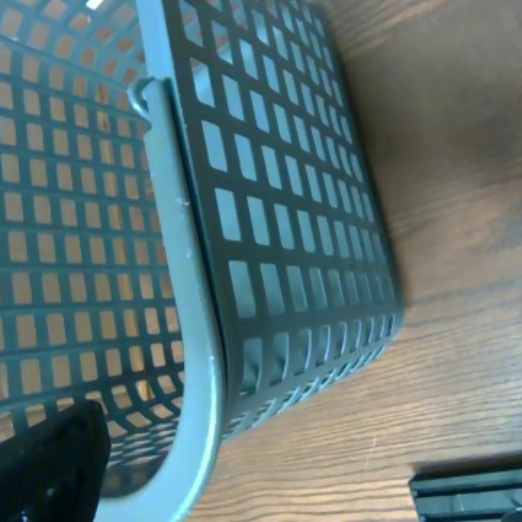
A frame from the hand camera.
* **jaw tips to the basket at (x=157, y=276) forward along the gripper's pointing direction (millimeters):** 355
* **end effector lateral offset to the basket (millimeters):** left 174
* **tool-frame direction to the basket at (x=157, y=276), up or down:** down
